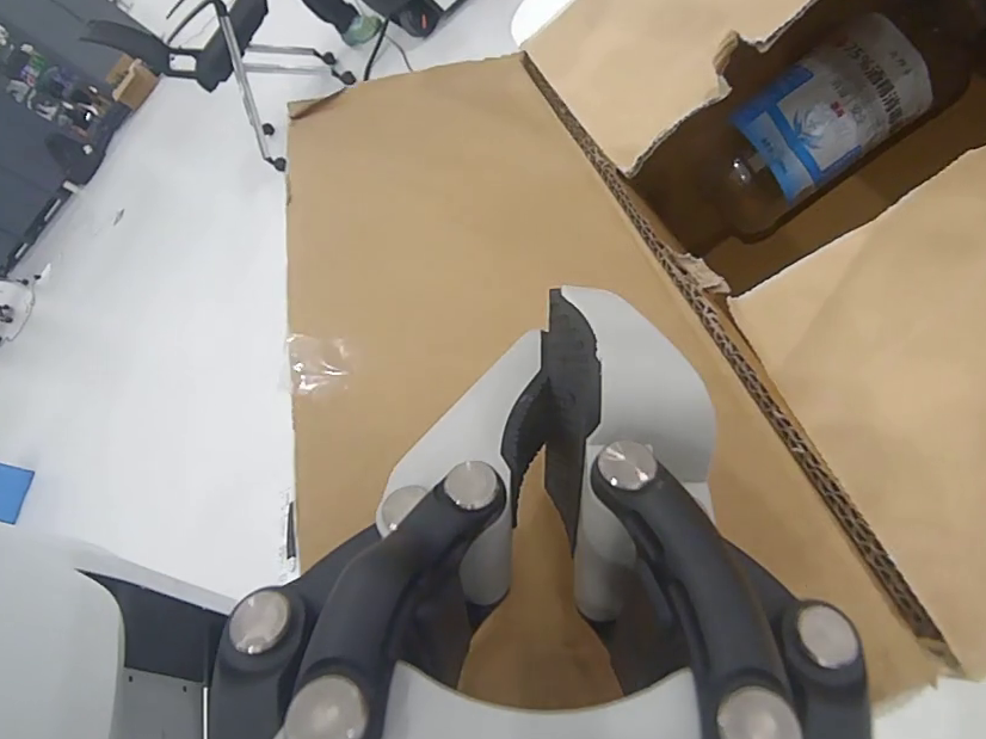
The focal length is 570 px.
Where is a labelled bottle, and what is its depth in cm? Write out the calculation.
Pixel: (867, 86)
Edges: (819, 46), (887, 142)
Span in pixels = √((887 - 819)² + (142 - 46)²) = 118 px
Real span ≈ 6.1 cm
Distance from the camera = focal length · real span / span in pixels = 570 · 6.1 / 118 = 29.5 cm
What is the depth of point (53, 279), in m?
3.595
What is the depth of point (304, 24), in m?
2.725
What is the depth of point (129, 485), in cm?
201.5
